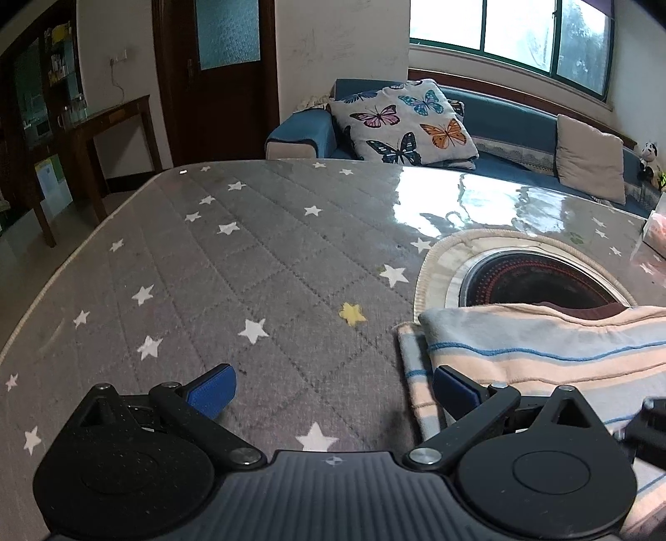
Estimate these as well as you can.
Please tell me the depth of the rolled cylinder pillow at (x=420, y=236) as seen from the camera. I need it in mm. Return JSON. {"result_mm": null}
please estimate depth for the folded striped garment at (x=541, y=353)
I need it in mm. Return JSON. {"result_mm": 190}
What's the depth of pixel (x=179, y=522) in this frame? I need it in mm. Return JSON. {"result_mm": 38}
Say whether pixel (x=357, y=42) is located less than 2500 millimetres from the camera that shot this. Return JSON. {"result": true}
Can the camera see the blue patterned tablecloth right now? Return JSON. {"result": false}
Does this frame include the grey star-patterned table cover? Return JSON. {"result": true}
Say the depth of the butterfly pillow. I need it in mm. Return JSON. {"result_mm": 1226}
